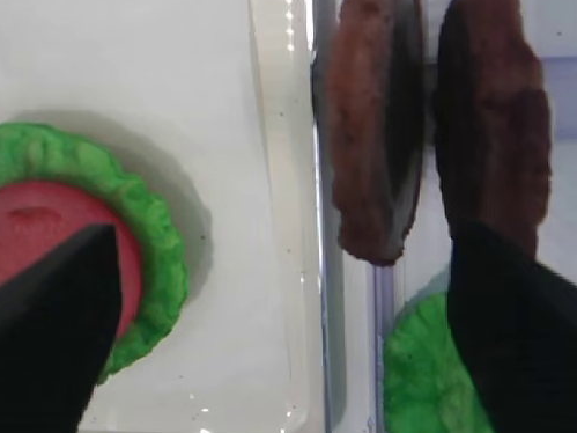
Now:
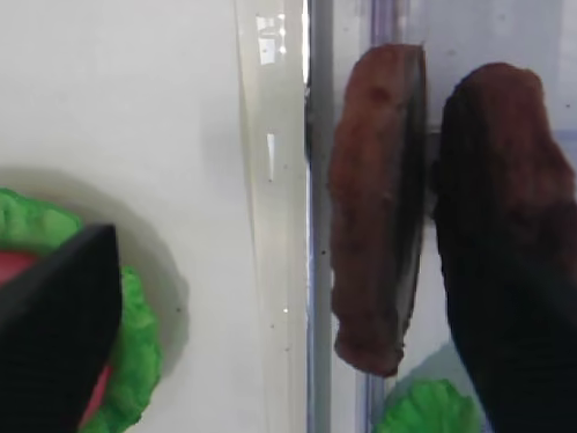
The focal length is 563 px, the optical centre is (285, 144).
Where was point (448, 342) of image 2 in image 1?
[451, 262]
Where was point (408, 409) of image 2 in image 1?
[416, 322]
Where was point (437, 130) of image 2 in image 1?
[435, 60]
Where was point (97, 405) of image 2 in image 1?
[131, 323]
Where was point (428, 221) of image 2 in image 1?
[429, 149]
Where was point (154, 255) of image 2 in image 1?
[178, 187]
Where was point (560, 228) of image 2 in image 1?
[527, 112]
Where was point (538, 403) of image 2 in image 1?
on the gripper
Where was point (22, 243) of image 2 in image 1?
[60, 174]
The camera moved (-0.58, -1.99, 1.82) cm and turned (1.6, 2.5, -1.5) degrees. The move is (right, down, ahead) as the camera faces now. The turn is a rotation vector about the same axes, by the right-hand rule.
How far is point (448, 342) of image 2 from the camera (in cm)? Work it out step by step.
Match in image 1: (451, 262)
Lens distortion: small
With the camera's turn undone = (451, 262) rotated by (-1.6, -2.5, 1.5) degrees = (422, 281)
Shift in y = 281 - 342 = -61 px
Pixels from centre = 281 - 144 = 137 px
Depth = (focal length * move down - pixels from centre * move ahead) / shift = (563 * (-1.99) - 137 * 1.82) / (-61) = (-1120.37 - 249.34) / (-61) = -1369.71 / (-61) = 22.5 cm
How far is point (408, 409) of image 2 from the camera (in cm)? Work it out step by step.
Match in image 1: (416, 322)
Lens distortion: small
With the camera's turn undone = (416, 322) rotated by (-1.6, -2.5, 1.5) degrees = (387, 341)
Shift in y = 341 - 409 = -68 px
Pixels from centre = 341 - 144 = 197 px
Depth = (focal length * move down - pixels from centre * move ahead) / shift = (563 * (-1.99) - 197 * 1.82) / (-68) = (-1120.37 - 358.54) / (-68) = -1478.91 / (-68) = 21.7 cm
